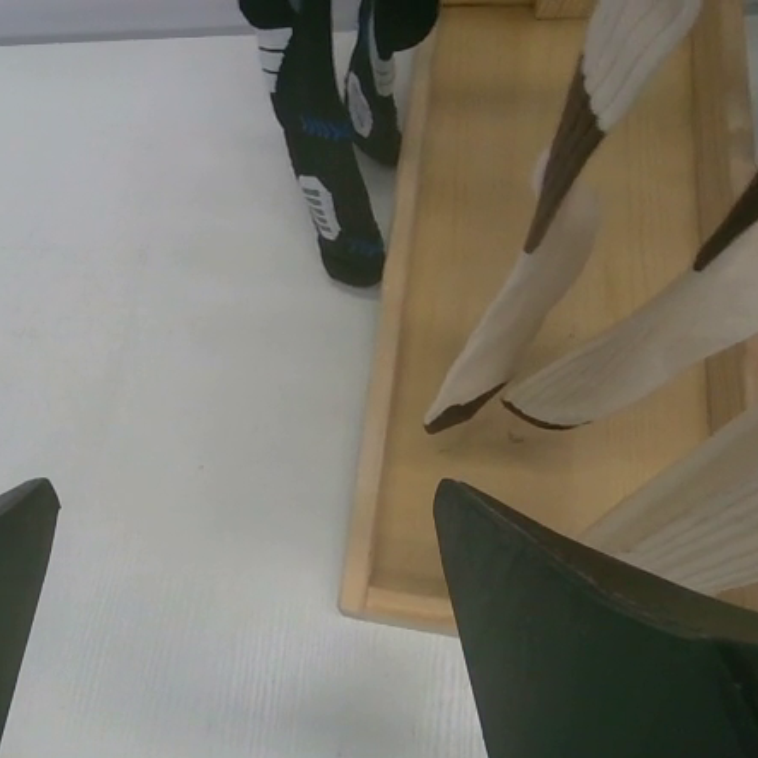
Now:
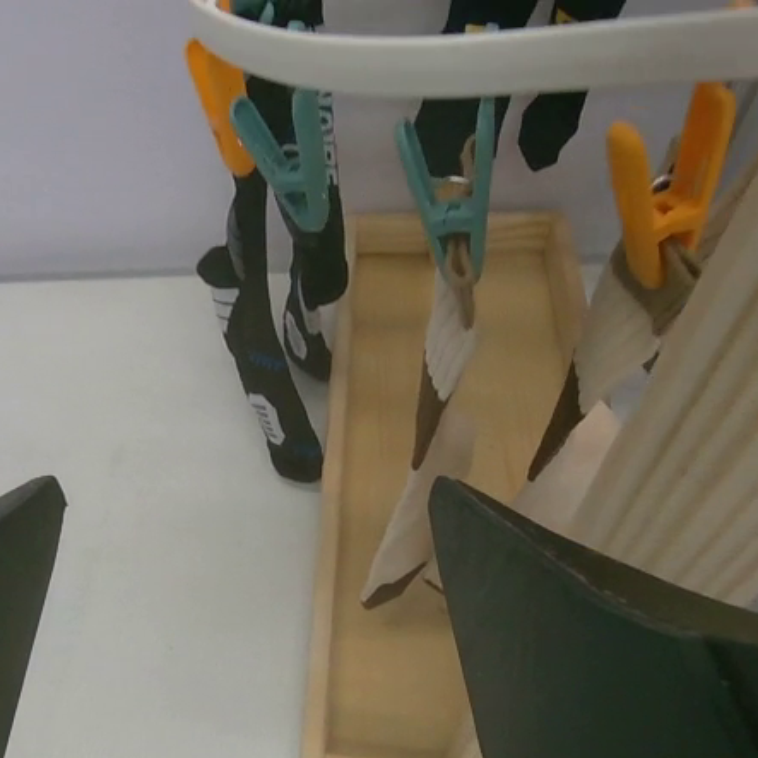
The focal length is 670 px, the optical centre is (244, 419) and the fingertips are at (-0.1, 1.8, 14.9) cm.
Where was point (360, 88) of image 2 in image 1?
out of view
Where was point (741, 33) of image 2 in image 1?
out of view
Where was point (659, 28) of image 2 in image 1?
out of view
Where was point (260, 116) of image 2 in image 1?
out of view
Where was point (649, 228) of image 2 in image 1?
out of view
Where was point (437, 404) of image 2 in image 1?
[589, 140]
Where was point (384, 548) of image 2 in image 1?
[462, 361]
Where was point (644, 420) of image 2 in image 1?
out of view
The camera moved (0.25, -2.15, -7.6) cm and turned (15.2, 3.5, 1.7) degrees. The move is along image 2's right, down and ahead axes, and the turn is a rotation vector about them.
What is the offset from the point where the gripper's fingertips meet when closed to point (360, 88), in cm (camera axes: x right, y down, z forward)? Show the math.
Same point in image 1: out of view, so can't triangulate
Depth by eye ≈ 19.6 cm
Right of the camera = (x - centre x) · depth / focal length = (360 - 244) · 19.6 / 670 = 3.4 cm
Down from the camera = (y - centre y) · depth / focal length = (88 - 419) · 19.6 / 670 = -9.7 cm
Offset = (right, down, depth) - fingertips = (3.4, -9.7, 19.6) - (-0.1, 1.8, 14.9) = (3.5, -11.5, 4.7) cm
If I closed now, would that point be between the fingertips? no
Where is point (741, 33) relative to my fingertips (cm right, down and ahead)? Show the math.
Same point in image 1: out of view, so can't triangulate
Depth by eye ≈ 16.0 cm
Right of the camera ≈ 12.0 cm
Down from the camera ≈ -9.3 cm
Offset = (right, down, depth) - fingertips = (12.0, -9.3, 16.0) - (-0.1, 1.8, 14.9) = (12.1, -11.1, 1.1) cm
If I closed now, would that point be between the fingertips? no
